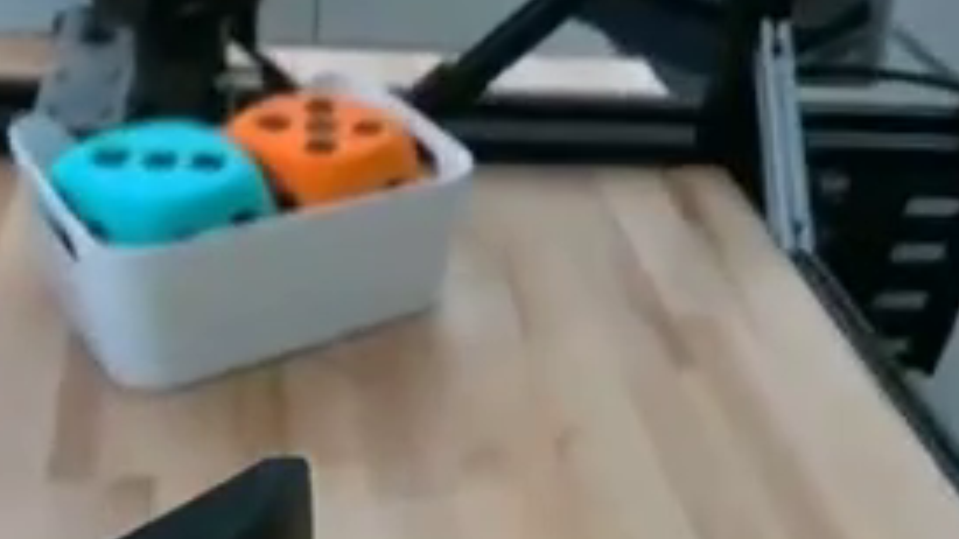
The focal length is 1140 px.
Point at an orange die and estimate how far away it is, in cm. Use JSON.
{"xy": [327, 145], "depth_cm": 55.9}
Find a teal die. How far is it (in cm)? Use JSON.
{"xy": [166, 180], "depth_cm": 50.7}
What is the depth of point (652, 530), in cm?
49.0
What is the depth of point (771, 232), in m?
0.720
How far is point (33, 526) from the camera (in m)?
0.441
